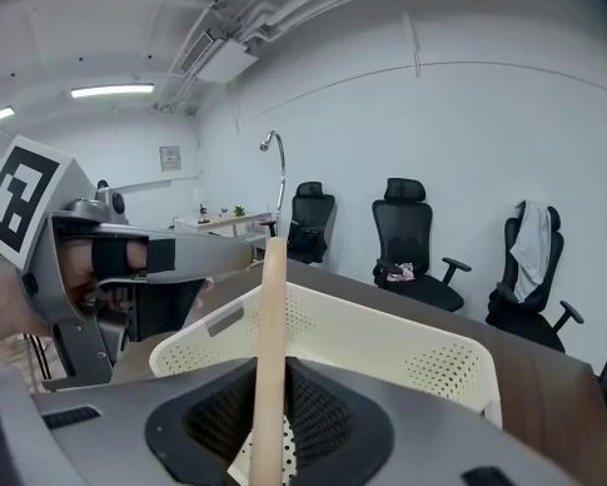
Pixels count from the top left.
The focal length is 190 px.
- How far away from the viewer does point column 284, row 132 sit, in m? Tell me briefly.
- Approximately 2.23 meters.
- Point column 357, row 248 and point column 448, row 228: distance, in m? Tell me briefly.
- Approximately 0.88 meters.
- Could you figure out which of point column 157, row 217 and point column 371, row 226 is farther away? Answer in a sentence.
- I'd go with point column 157, row 217.
